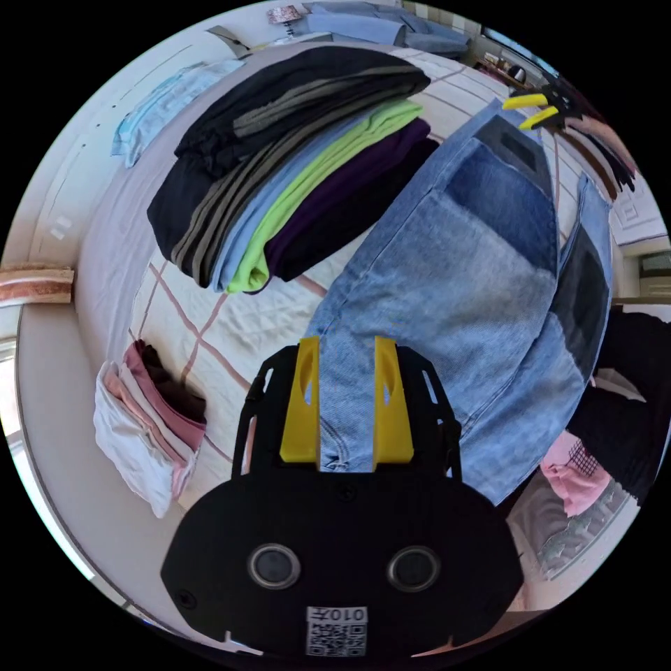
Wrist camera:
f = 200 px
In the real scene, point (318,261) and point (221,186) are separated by 6.1 inches, point to point.
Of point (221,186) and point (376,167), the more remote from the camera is point (376,167).
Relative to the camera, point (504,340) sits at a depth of 7.9 inches.
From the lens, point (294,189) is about 6.6 inches away.
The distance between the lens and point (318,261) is 10.0 inches.
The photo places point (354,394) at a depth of 9.8 inches.
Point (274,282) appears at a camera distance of 10.7 inches.
